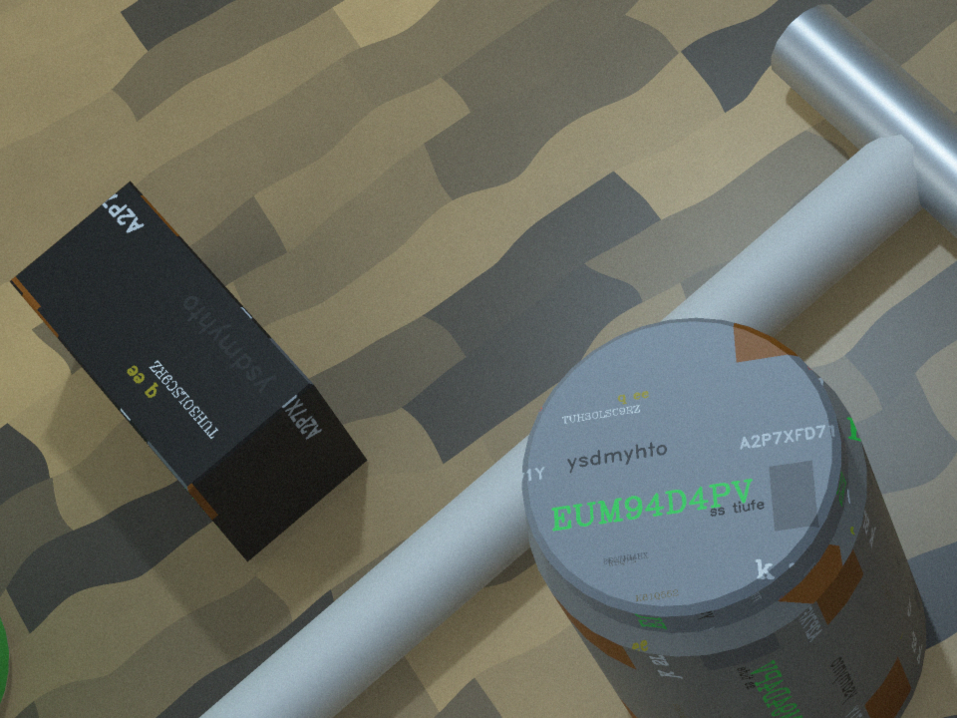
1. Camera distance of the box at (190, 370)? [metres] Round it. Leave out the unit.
0.95
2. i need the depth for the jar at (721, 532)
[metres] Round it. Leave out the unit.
0.80
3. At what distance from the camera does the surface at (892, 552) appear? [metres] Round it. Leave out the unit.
0.86
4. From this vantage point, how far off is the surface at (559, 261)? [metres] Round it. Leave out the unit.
1.00
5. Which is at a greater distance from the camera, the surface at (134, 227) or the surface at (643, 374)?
surface at (134, 227)
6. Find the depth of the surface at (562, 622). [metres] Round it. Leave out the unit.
0.95
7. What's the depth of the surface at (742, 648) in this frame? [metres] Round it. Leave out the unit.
0.81
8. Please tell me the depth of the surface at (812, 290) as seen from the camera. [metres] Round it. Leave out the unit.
0.96
